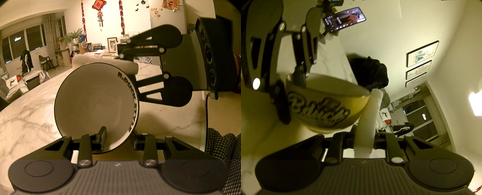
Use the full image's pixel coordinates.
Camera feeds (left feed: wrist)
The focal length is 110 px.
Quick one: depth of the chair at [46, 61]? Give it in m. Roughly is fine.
4.3
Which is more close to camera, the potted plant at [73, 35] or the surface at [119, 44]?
surface at [119, 44]
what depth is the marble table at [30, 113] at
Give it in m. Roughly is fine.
0.3
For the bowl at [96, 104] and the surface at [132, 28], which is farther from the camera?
surface at [132, 28]
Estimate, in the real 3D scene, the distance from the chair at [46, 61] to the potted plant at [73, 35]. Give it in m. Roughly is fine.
1.8
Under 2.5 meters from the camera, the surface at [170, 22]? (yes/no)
yes
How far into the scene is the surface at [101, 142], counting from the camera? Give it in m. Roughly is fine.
0.1
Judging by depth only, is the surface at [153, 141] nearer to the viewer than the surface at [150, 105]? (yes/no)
yes
